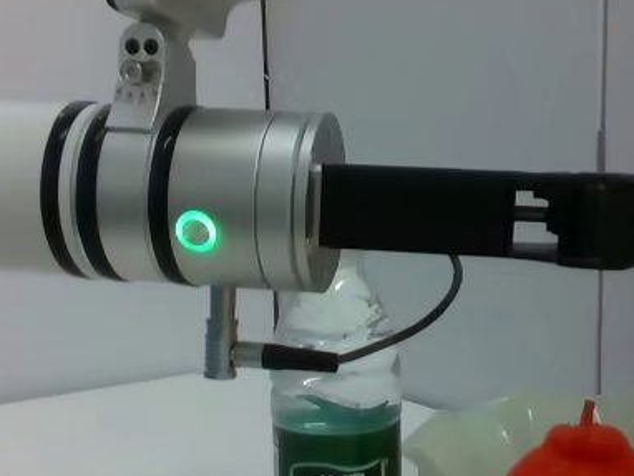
Between the bottle at (339, 458) and the fruit plate at (488, 465), the one that comes first in depth is the bottle.
The image puts the surface at (321, 304) at a depth of 44.4 cm.
The estimated depth of the surface at (292, 204) from the camera is 31.0 cm.
The surface at (213, 138) lies at a distance from the fruit plate at (488, 465) of about 30.5 cm.
The distance between the lens and the surface at (138, 168) is 31.8 cm.
The depth of the surface at (32, 155) is 32.2 cm.
From where the picture was taken, the surface at (502, 337) is about 71.7 cm away.
Relative to the camera, the surface at (213, 138) sits at a depth of 32.0 cm.
